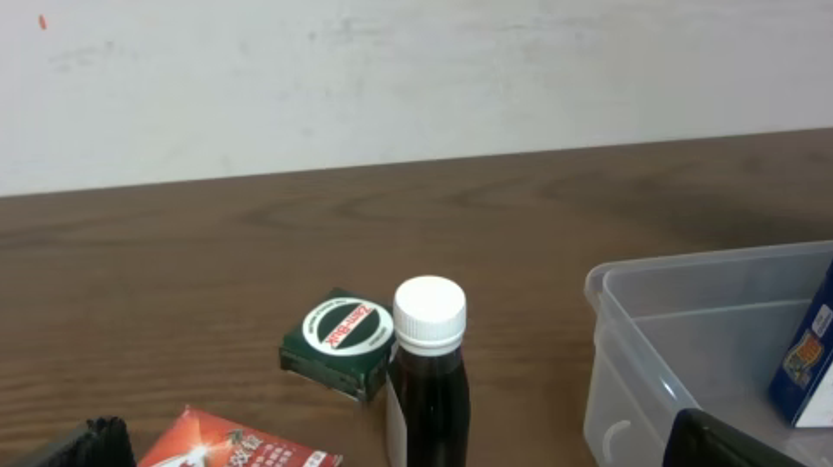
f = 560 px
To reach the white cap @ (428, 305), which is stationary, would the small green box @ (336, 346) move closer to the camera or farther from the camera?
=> closer
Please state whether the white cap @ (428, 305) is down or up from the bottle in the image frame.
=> up
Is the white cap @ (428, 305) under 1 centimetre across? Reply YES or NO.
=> NO.
